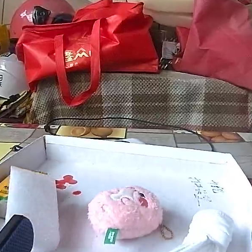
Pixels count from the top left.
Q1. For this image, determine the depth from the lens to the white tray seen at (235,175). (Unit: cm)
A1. 29.7 cm.

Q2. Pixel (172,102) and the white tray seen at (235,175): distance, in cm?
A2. 36.4 cm.

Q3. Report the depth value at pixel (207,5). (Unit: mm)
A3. 577 mm.

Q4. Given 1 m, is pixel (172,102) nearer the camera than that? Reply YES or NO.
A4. YES.

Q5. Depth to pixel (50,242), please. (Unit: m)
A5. 0.197 m.

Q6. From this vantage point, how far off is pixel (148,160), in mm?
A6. 361 mm.

